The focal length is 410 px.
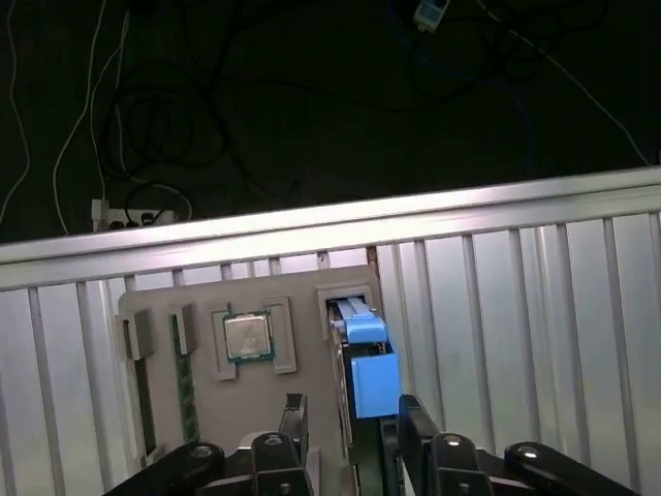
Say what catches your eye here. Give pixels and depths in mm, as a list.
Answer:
- grey holder tray (207, 413): 326 mm
- disk (369, 364): 176 mm
- processor chip (248, 336): 313 mm

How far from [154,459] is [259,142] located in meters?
0.976

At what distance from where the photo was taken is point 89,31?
3.788 ft

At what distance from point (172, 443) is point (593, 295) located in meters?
0.365

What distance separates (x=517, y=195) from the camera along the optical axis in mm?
334

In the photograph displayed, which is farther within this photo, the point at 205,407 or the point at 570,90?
the point at 570,90

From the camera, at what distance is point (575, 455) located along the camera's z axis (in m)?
0.340

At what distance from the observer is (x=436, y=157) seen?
1170mm

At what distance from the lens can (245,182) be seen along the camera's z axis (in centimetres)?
115.9

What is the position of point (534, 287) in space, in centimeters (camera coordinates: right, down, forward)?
(16.9, 2.8, 33.7)

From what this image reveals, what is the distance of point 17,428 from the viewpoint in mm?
331

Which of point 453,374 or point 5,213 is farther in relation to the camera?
point 5,213

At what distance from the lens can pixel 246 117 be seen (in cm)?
115.6

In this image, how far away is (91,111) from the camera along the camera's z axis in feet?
3.801

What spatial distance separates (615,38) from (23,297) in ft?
4.986

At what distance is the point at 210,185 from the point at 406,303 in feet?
3.104

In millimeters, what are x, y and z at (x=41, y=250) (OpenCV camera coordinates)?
(-235, -2, 329)
